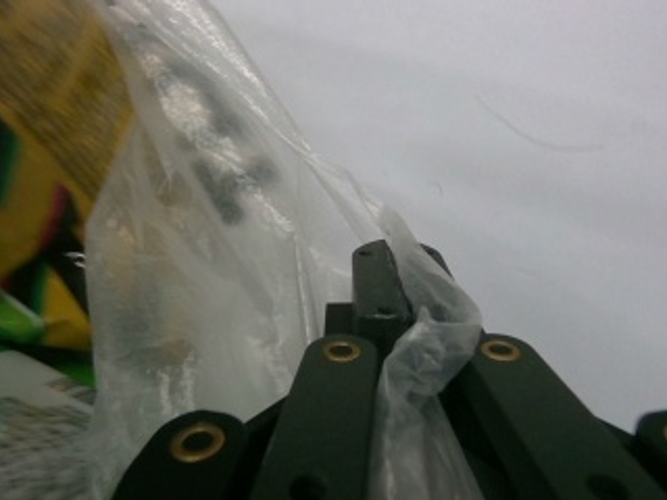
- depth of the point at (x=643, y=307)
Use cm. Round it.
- 13cm.
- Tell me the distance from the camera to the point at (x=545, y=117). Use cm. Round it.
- 17cm.
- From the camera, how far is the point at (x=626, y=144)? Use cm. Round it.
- 16cm.
